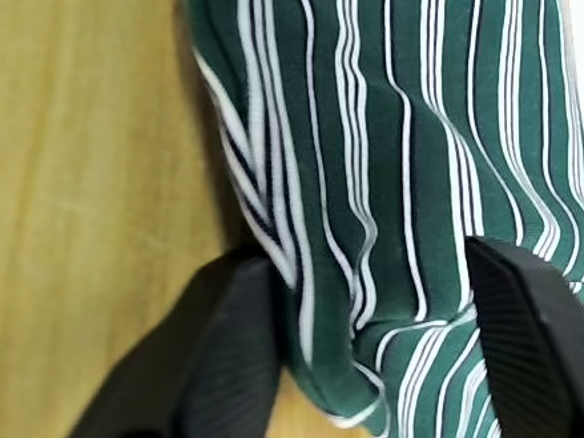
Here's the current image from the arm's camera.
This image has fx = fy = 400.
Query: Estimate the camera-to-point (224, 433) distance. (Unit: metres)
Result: 0.066 metres or so.
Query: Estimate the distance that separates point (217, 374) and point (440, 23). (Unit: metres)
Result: I'd say 0.159 metres.
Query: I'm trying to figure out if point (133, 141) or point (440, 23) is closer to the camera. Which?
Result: Point (133, 141) is the nearer one.
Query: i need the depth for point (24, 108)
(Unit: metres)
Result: Maybe 0.080 metres.
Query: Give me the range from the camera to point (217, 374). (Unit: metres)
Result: Its depth is about 0.064 metres.
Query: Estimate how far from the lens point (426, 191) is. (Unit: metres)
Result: About 0.126 metres from the camera.
